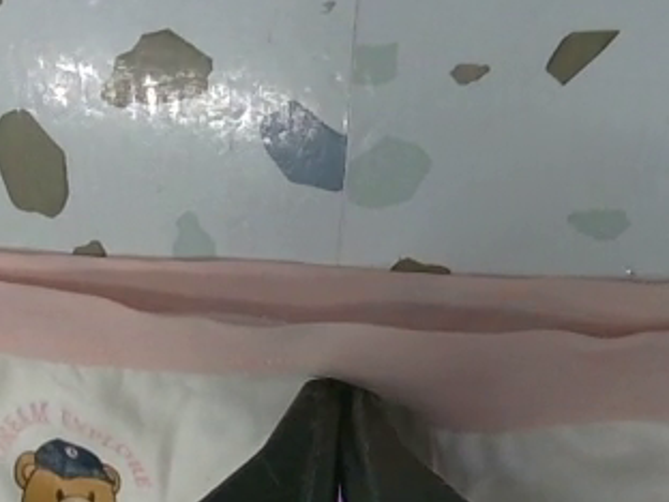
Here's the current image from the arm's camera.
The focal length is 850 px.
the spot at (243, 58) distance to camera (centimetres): 12.8
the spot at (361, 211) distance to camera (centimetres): 13.5
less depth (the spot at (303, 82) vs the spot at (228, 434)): spot at (303, 82)
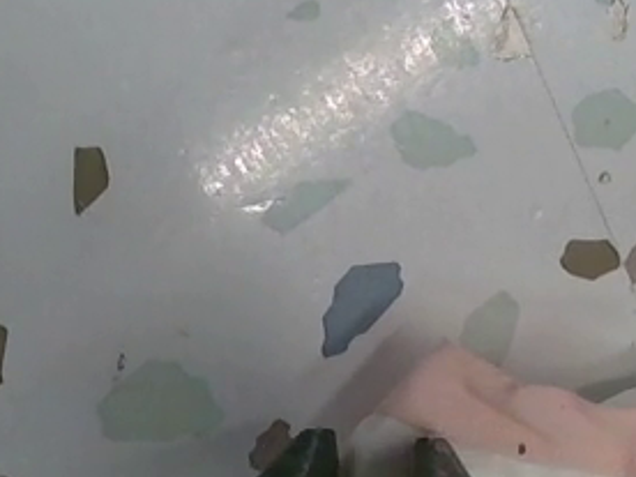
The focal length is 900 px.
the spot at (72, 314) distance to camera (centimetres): 14.1
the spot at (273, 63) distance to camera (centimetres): 14.0
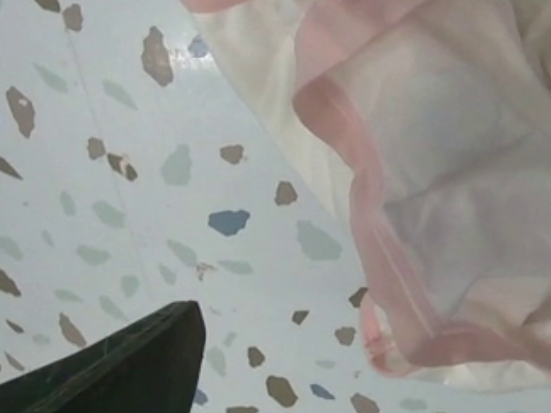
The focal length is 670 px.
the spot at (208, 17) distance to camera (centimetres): 21.7
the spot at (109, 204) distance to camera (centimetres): 29.3
